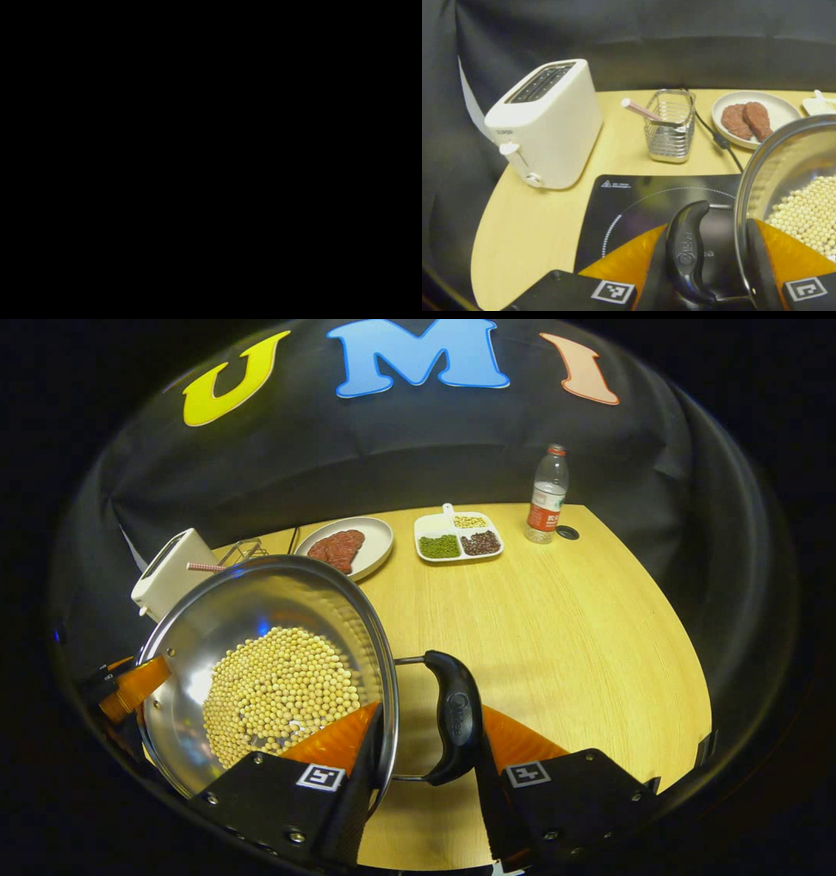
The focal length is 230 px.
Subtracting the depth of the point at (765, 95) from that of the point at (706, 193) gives -7 inches.
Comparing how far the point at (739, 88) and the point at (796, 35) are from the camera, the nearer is the point at (796, 35).
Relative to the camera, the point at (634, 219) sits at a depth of 12 inches.
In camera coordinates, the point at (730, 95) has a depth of 21 inches.
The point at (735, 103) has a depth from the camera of 21 inches.
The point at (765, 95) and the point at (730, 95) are 4 inches apart.
